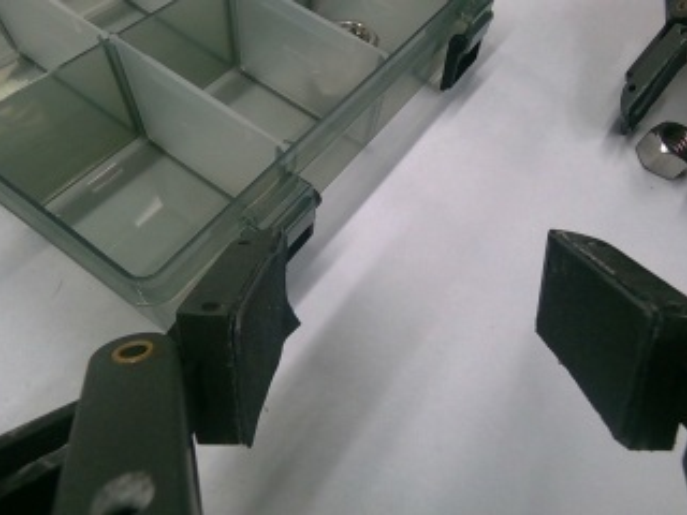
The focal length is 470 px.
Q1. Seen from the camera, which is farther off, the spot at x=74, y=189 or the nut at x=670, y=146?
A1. The nut at x=670, y=146

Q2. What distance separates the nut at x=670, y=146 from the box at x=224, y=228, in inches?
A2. 7.1in

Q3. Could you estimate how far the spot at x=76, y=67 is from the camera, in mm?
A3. 130mm

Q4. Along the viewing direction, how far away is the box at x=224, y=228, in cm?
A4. 11.0cm

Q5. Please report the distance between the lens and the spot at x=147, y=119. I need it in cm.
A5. 15.5cm

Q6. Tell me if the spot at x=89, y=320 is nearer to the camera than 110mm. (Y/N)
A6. N

